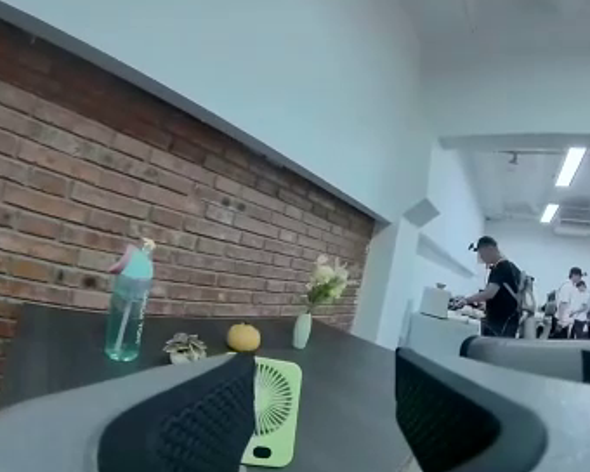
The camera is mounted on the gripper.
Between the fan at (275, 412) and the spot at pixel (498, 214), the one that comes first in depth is the fan at (275, 412).
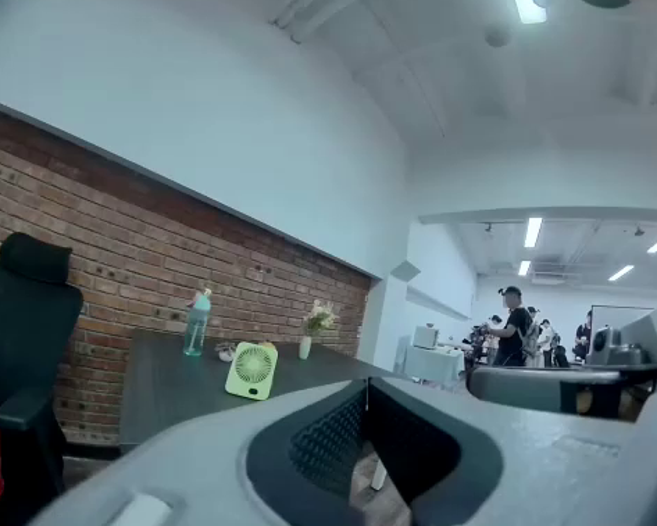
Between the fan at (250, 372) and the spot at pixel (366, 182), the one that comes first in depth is the fan at (250, 372).
